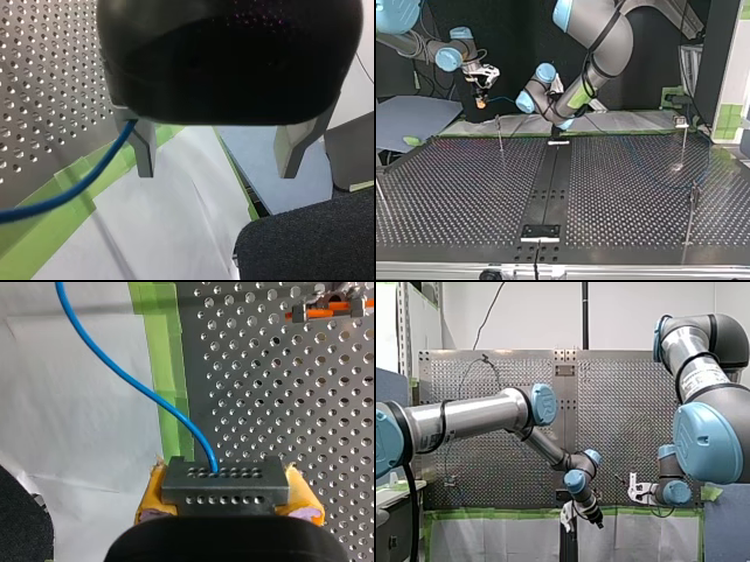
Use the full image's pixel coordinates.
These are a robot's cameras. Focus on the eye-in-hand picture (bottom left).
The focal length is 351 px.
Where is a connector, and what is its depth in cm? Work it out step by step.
Position in the image: (227, 473)
Opposite edges: (161, 485), (287, 485)
Apparent span = 287 - 161 = 126 px
True span ≈ 4.1 cm
Depth = focal length × true span / apparent span = 351 × 4.1 / 126 = 11.4 cm
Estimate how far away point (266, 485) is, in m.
0.113
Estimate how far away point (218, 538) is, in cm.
8.1
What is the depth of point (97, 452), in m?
0.484
